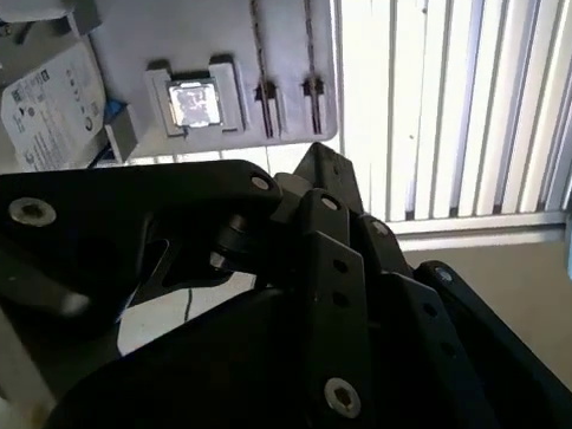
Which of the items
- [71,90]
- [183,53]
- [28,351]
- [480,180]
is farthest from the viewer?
[480,180]

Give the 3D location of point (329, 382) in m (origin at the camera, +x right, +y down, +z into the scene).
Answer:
(0.006, 0.024, 0.067)

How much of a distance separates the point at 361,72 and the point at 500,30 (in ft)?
0.34

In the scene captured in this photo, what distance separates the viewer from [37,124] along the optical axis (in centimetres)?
26.5

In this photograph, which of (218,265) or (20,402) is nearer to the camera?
(20,402)

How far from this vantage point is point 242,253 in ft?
0.35

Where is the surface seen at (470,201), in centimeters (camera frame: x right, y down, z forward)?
(16.6, -1.2, 41.2)

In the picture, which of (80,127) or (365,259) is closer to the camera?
(365,259)

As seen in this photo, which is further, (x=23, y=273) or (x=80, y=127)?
(x=80, y=127)

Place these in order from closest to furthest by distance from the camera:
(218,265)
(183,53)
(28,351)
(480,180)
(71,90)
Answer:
(28,351), (218,265), (71,90), (183,53), (480,180)

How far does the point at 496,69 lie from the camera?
34.4cm

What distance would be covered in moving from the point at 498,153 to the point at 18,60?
349 millimetres

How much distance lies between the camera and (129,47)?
33.3 centimetres

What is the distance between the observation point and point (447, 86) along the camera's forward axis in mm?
352

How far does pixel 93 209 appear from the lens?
0.08 metres

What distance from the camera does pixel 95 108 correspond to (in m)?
0.33

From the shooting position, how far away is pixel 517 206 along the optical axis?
1.371ft

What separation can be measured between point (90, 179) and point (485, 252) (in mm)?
437

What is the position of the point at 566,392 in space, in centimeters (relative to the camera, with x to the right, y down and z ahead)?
(5.4, 3.4, 8.9)

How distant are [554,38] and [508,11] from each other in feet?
0.14

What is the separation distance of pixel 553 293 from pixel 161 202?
0.51 m

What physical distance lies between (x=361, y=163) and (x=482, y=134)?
0.10m

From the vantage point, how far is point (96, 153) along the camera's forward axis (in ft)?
1.09
